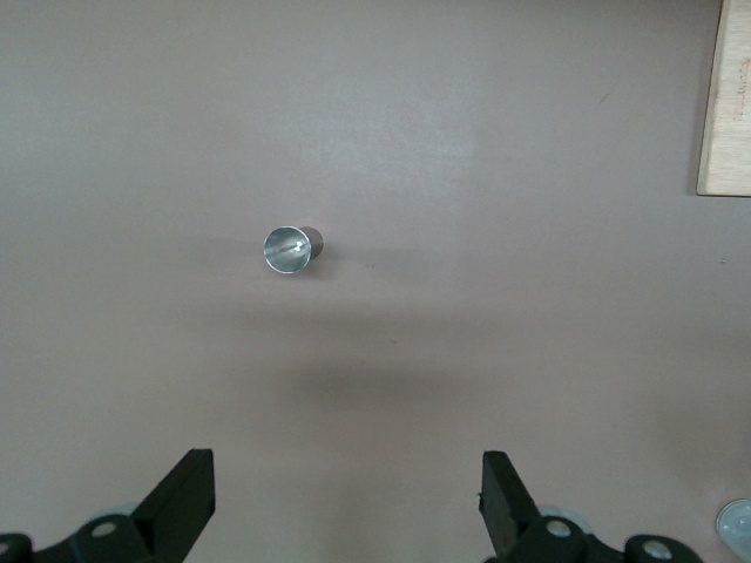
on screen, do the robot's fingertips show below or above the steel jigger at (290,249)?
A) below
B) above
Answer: A)
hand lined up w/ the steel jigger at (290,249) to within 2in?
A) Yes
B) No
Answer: B)
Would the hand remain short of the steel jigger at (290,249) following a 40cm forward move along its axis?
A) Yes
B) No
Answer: B)
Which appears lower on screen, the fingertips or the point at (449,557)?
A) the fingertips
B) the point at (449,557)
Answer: B)
